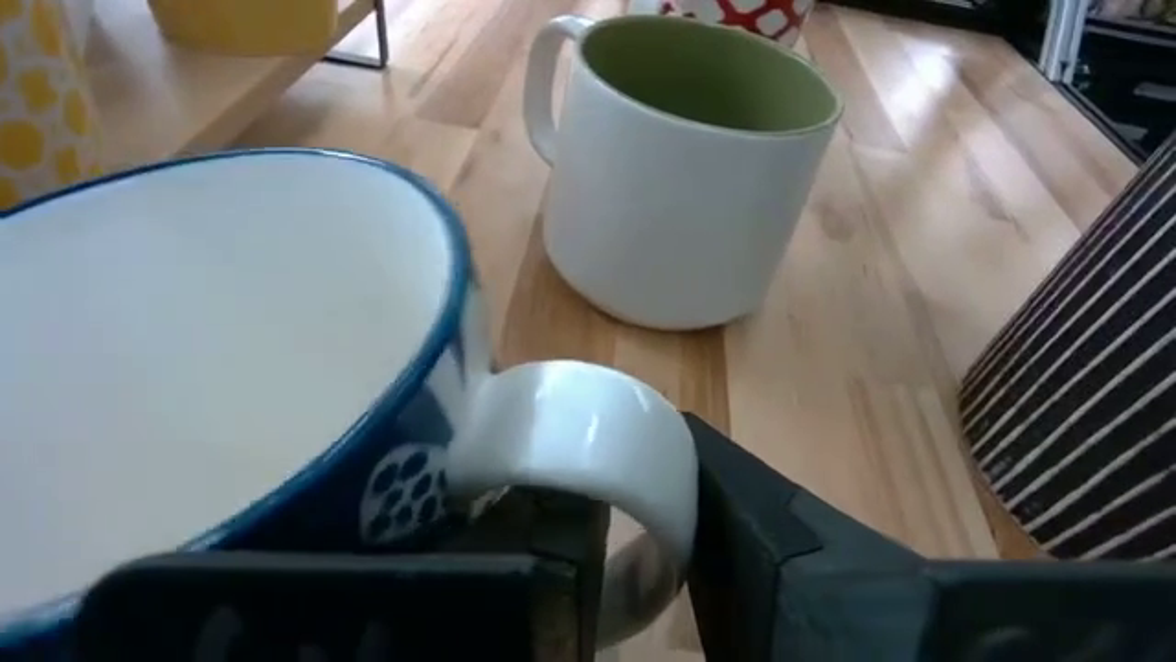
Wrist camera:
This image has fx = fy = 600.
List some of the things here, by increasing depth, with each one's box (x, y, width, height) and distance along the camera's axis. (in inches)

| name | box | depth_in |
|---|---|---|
| white mug | [524, 17, 318, 312] | 7.0 |
| wooden stand | [86, 0, 296, 169] | 8.7 |

